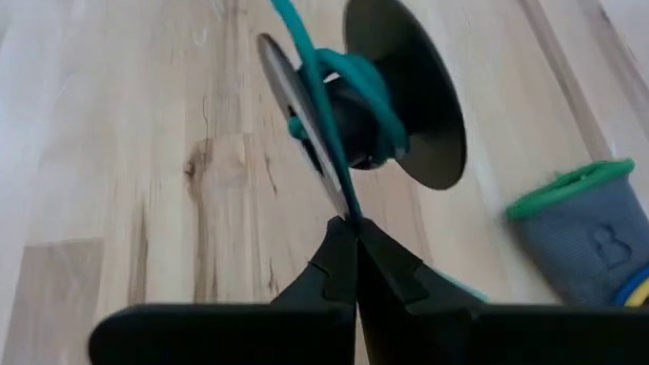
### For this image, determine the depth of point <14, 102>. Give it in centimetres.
Point <14, 102> sits about 22.1 centimetres away.

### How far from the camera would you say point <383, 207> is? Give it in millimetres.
Around 198 millimetres.

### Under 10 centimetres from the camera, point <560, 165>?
No

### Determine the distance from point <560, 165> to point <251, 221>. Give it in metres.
Close to 0.190 metres.

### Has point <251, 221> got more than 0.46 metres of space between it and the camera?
No

